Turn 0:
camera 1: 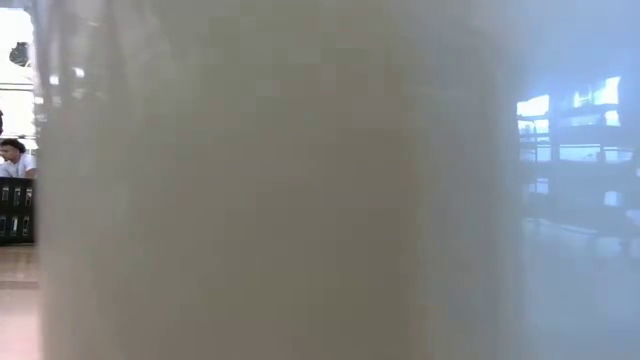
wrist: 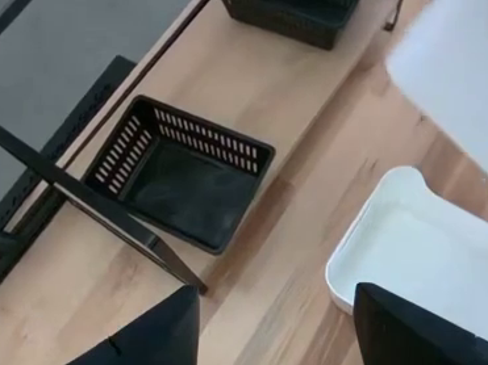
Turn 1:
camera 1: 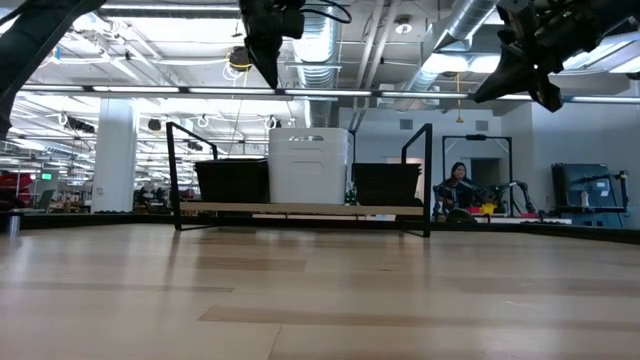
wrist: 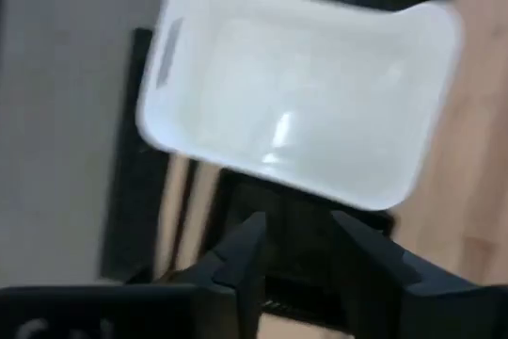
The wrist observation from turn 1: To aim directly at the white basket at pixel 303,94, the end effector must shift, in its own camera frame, up.
